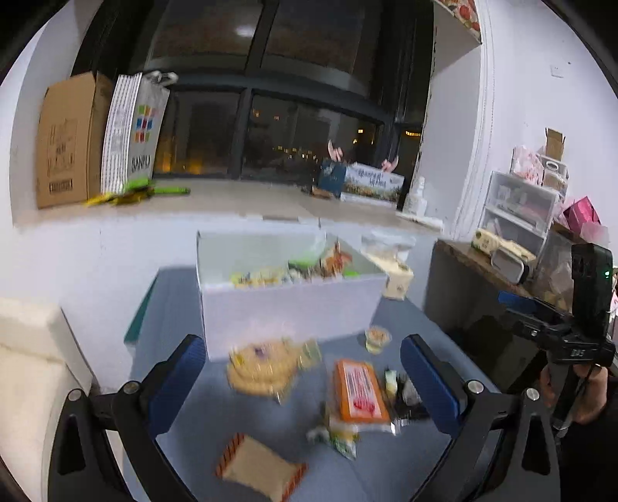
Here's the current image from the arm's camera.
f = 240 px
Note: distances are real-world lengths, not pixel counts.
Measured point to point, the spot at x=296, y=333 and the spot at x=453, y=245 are 65.2 cm apart.
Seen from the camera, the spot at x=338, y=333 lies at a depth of 38.5 cm.
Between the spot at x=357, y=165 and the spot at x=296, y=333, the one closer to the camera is the spot at x=296, y=333.
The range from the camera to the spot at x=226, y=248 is 44.0 cm.
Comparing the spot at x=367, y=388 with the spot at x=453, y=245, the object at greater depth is the spot at x=453, y=245.
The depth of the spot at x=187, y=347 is 9.0 cm.
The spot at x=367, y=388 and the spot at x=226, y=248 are 34.5 cm apart.
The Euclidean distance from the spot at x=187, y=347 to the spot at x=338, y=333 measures 32.3 cm.
